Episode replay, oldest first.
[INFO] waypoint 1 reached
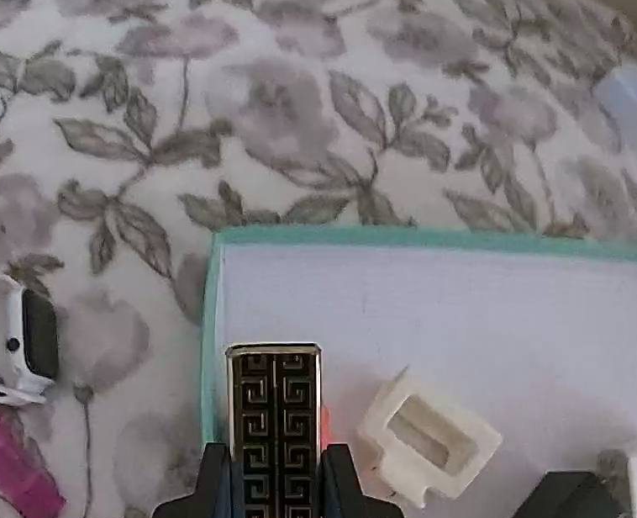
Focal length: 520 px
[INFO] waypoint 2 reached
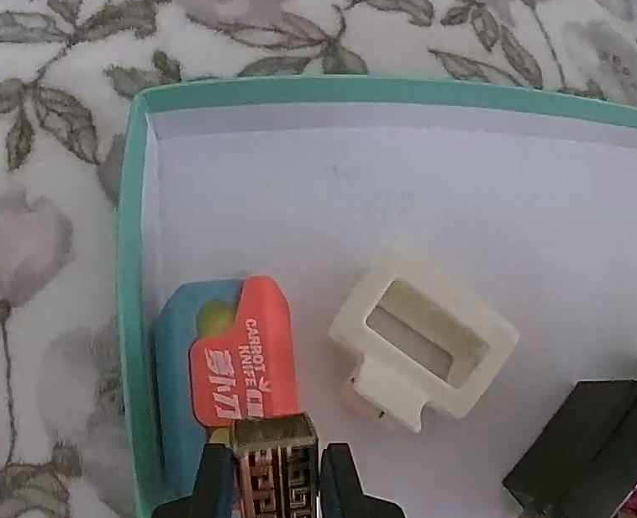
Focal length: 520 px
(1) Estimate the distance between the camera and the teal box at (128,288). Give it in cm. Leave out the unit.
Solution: 14.5
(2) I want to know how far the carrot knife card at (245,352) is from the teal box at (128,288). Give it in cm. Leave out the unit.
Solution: 3.9
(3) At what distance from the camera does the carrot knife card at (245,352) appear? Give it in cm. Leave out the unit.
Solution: 14.8
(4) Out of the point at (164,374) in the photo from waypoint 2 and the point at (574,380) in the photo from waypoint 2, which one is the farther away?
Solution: point at (574,380) in the photo from waypoint 2
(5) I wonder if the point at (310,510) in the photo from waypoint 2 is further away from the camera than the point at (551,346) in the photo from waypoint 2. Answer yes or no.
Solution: no
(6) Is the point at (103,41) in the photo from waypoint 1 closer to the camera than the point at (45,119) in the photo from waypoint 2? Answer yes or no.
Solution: no
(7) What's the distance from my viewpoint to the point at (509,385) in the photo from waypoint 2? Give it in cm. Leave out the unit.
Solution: 18.0
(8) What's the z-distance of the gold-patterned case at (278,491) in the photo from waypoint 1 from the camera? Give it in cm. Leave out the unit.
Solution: 10.8
